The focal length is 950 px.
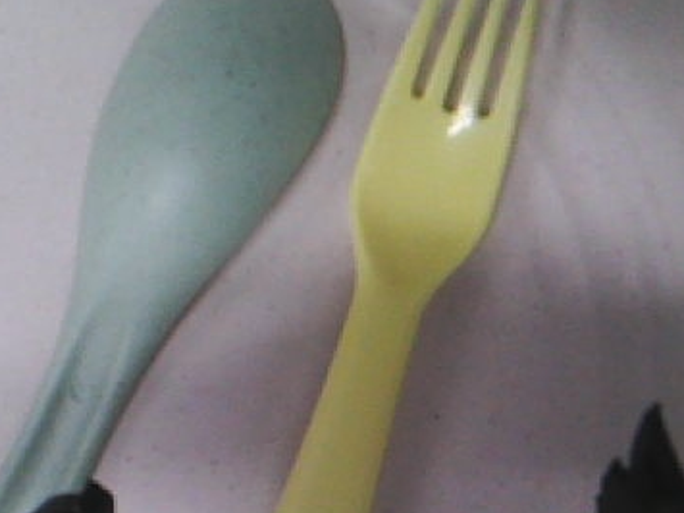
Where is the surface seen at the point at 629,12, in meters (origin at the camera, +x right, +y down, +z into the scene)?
(0.047, -0.039, 0.158)

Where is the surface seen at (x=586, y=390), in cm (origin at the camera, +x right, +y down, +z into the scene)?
(4.4, 2.4, 17.0)

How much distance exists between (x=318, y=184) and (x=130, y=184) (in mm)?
34

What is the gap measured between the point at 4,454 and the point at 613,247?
0.117m

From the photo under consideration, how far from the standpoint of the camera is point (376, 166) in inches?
6.73

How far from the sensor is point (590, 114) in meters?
0.167

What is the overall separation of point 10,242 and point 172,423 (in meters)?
0.045

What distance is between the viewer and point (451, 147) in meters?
0.169

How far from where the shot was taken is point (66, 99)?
175 millimetres

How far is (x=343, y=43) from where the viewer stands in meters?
0.173

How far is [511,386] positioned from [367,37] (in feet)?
0.224

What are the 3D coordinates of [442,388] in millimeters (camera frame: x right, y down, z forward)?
(18, 24, 173)

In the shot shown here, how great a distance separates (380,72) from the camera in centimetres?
17.3

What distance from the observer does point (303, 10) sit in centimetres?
16.9

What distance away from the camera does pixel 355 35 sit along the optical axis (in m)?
0.173

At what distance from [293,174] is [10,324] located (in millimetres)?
60

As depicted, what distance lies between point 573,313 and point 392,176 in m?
0.041

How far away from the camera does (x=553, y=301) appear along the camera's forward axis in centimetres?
17.1
